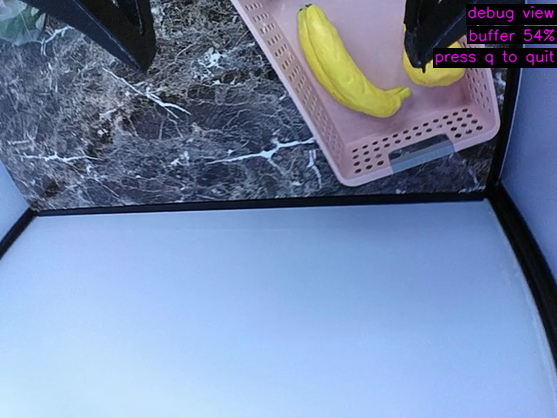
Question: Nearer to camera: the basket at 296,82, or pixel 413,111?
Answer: The basket at 296,82.

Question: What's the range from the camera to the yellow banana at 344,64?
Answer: 28.0 centimeters.

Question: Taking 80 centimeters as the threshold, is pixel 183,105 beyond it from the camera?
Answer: No.

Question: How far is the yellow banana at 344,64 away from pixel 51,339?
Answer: 60.5 centimeters.

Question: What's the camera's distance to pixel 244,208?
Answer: 54.1 centimeters.

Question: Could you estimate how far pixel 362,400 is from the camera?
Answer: 26.9 centimeters.

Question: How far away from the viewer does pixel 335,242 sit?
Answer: 45.2 centimeters.

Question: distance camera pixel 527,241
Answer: 34.4 centimeters.

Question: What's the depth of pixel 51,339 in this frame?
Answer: 37.1 centimeters.

